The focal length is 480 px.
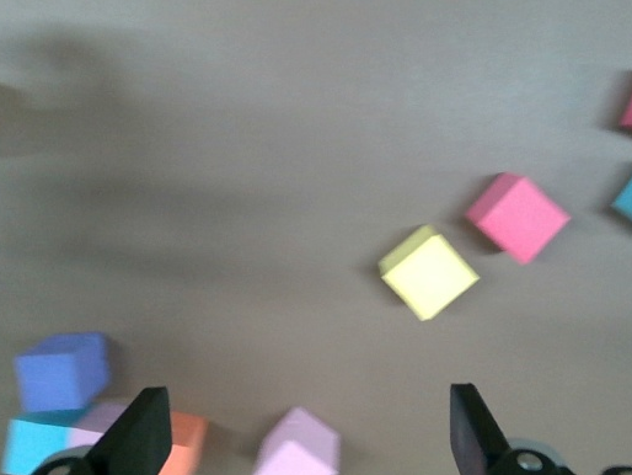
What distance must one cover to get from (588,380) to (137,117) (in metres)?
0.565

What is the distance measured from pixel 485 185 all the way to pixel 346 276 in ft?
0.573

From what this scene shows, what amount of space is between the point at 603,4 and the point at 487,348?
0.371 m

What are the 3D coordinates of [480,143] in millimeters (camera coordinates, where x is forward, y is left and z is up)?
(474, -168, 96)

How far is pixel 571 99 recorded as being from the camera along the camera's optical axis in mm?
457

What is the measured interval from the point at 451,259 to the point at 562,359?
19.8cm

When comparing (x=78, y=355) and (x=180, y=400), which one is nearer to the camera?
(x=78, y=355)

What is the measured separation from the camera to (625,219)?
0.476m

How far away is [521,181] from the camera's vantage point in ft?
1.387

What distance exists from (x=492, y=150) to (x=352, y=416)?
1.089ft

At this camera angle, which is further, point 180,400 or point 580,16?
point 180,400

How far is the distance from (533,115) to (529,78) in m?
0.037

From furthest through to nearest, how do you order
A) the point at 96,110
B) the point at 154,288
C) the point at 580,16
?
1. the point at 154,288
2. the point at 96,110
3. the point at 580,16

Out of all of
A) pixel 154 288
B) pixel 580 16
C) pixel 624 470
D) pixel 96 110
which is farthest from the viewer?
pixel 154 288

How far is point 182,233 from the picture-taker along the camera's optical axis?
52.1cm

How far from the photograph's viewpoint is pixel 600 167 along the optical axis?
0.468 metres

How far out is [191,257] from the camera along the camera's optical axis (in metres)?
0.526

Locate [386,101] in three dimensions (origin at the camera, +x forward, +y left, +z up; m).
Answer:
(0.473, -0.072, 0.138)

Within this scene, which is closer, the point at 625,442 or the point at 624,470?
the point at 624,470

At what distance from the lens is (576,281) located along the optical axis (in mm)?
494

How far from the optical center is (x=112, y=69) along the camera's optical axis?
19.37 inches

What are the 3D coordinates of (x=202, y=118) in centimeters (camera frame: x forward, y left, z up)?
(49.3, 11.7, 12.3)

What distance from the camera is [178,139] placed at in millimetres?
500
